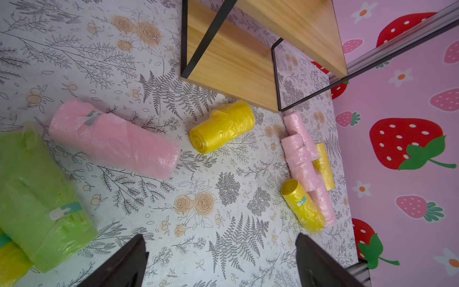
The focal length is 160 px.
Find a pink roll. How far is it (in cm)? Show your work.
Location: (114, 139)
Opposite edges: (104, 164), (123, 119)
Size in pixels = √((123 − 104)² + (164 − 119)²) = 49 px
Actual size ≈ 6.0 cm
Depth = focal length × actual size / size in pixels = 160 × 6.0 / 49 = 19.6 cm
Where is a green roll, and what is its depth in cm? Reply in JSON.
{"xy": [37, 194], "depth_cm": 15.8}
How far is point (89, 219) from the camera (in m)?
0.187
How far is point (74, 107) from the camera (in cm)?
19.7
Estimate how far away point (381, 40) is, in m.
0.584
